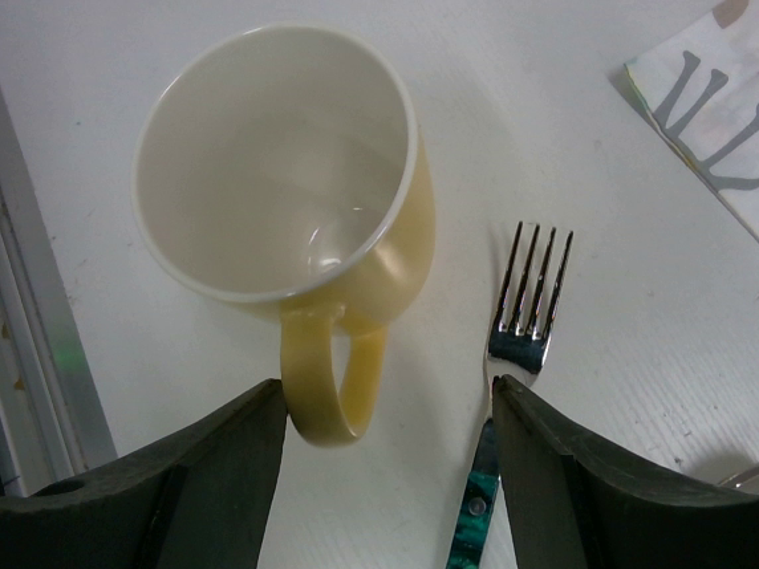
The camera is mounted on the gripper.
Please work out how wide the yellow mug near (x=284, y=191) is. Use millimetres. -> 65 mm
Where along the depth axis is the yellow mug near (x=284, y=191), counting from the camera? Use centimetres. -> 20.3 cm
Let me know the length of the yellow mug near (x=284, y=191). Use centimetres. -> 10.4 cm
